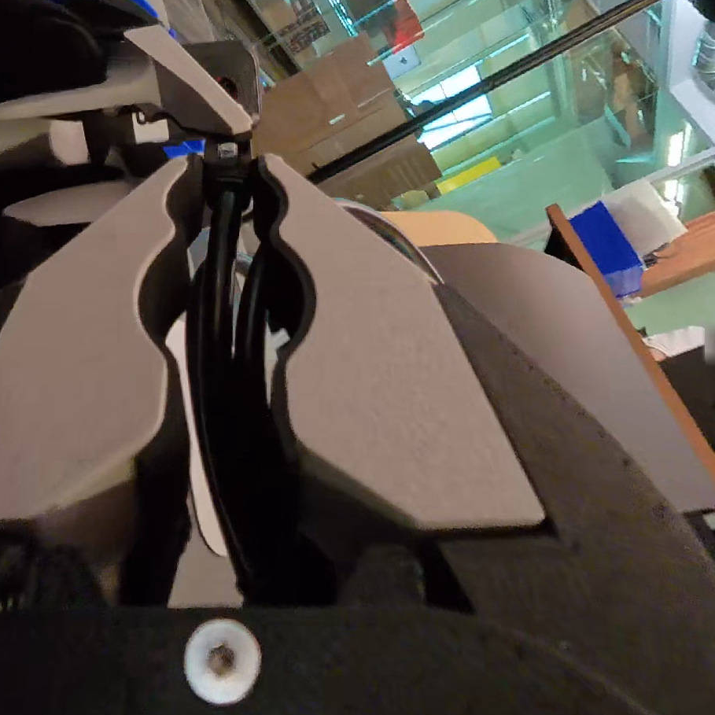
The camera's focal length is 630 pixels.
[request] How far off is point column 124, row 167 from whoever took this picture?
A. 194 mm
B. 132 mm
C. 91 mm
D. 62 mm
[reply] A
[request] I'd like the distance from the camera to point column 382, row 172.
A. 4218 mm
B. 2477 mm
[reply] A
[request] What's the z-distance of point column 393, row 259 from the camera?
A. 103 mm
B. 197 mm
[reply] A
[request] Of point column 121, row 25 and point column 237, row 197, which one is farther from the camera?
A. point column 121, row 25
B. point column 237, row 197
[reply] A
